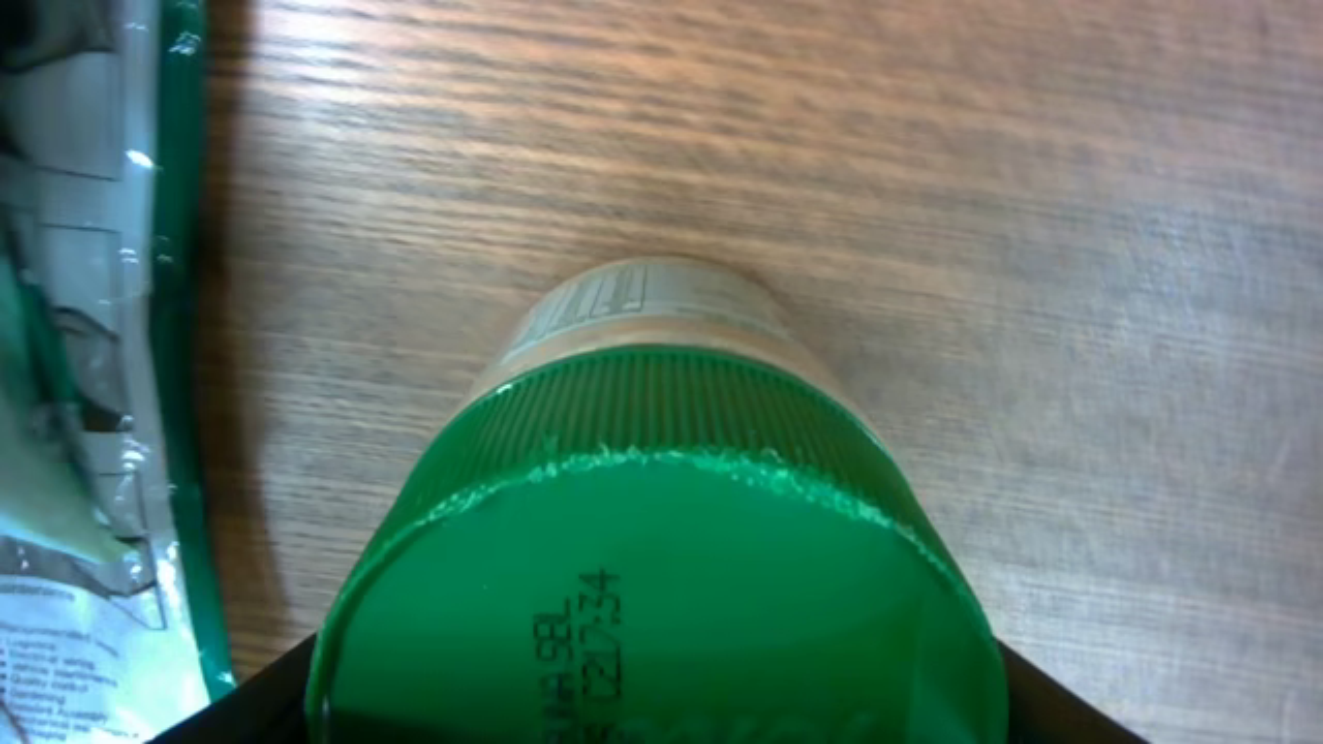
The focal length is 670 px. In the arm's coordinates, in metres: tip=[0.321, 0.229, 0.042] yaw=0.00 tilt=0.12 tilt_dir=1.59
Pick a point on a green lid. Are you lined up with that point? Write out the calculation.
Green lid: pixel (658, 571)
Going straight down, the gripper lands at: (656, 456)
Gap right in the image ≈ 0.001 m
Gap up in the image ≈ 0.026 m, ignoring height (the point only appears below the landing spot because of the viewpoint)
Image right, in the arm's axes = (cos(yaw), sin(yaw)) = (cos(0.00), sin(0.00)) = (1.000, 0.000)
Image up, in the arm's axes = (-sin(yaw), cos(yaw)) = (0.000, 1.000)
Move = gap right × image right + gap up × image up = 0.001 × (1.000, 0.000) + 0.026 × (0.000, 1.000) = (0.001, 0.026) m
New position = tip + move = (0.321, 0.229) + (0.001, 0.026) = (0.322, 0.255) m
Length of the move = √(0.001² + 0.026²) = 0.026 m
Lined up (within 0.02 m)? 0.026 ≥ 0.02, so no
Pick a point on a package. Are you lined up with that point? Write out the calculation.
Package: pixel (112, 631)
Going straight down, the gripper lands at: (656, 456)
Gap right in the image ≈ -0.121 m
Gap up in the image ≈ -0.040 m
Image right, in the arm's axes = (cos(yaw), sin(yaw)) = (cos(0.00), sin(0.00)) = (1.000, 0.000)
Image up, in the arm's axes = (-sin(yaw), cos(yaw)) = (0.000, 1.000)
Move = gap right × image right + gap up × image up = -0.121 × (1.000, 0.000) + (-0.040) × (0.000, 1.000) = (-0.121, -0.040) m
New position = tip + move = (0.321, 0.229) + (-0.121, -0.040) = (0.200, 0.189) m
Length of the move = √((-0.121)² + (-0.040)²) = 0.127 m
Lined up (within 0.02 m)? 0.127 ≥ 0.02, so no
